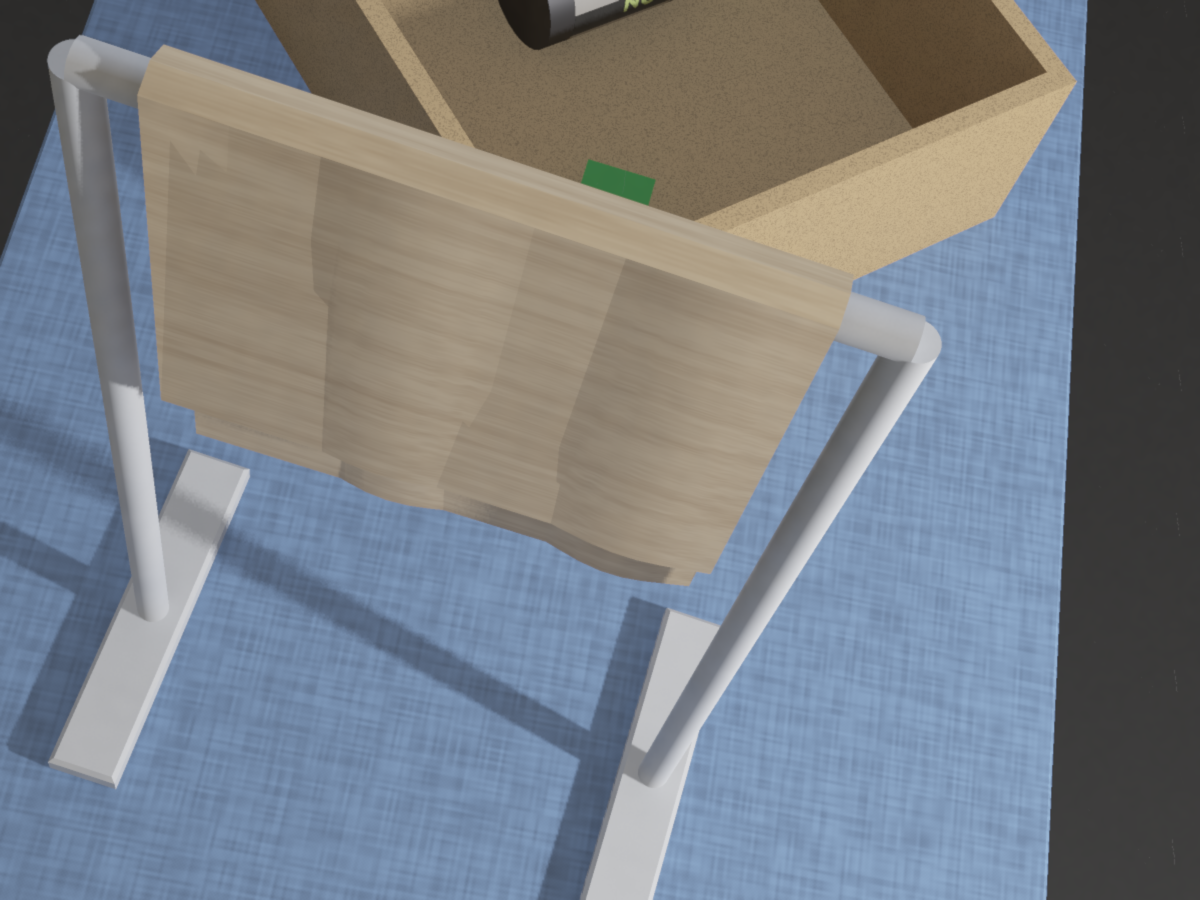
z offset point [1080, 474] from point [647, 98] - 847 mm
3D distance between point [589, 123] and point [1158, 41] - 1331 mm
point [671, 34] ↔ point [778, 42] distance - 61 mm
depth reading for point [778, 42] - 1064 mm
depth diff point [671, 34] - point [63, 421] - 157 mm
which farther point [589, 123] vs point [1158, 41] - point [1158, 41]
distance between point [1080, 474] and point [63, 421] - 1223 mm
